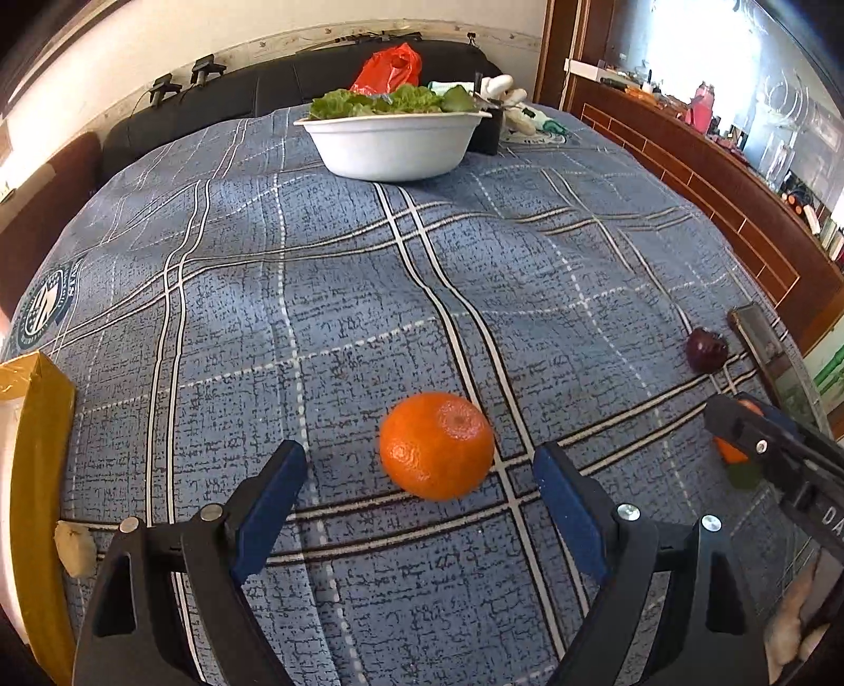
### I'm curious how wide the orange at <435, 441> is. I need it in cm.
3.6 cm

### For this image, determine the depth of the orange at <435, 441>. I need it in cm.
9.1 cm

